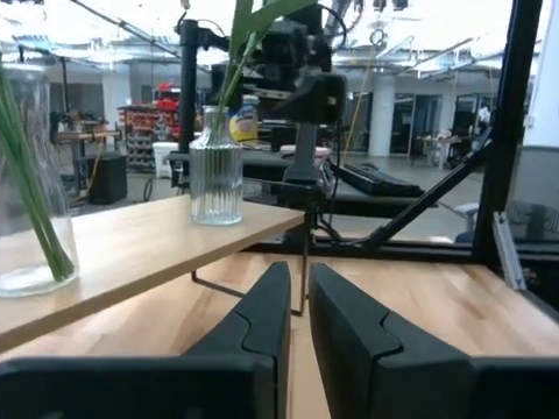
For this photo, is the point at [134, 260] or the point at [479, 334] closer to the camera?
The point at [134, 260]

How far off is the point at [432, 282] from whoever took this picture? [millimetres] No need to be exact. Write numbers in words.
Six hundred ninety millimetres

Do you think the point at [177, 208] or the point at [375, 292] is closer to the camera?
The point at [177, 208]

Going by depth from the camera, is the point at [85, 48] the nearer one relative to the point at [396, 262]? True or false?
False

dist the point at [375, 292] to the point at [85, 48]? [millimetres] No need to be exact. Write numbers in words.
Four thousand three hundred eighty-three millimetres

